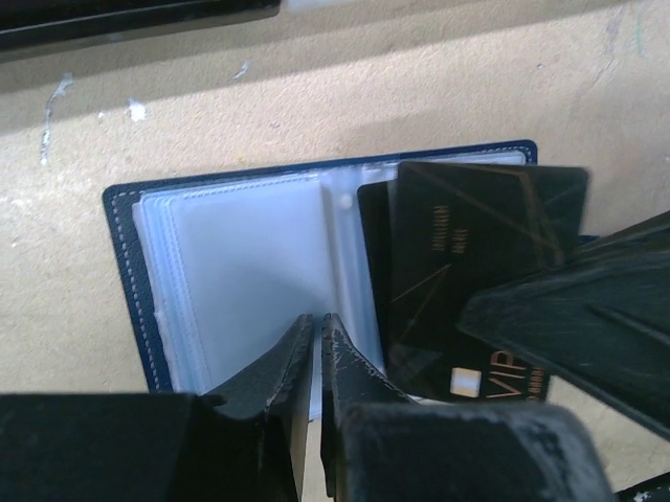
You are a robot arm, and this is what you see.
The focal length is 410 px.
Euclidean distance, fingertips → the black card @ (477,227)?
Distance is 65 mm.

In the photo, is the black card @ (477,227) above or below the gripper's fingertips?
The black card @ (477,227) appears above the gripper's fingertips in the photo.

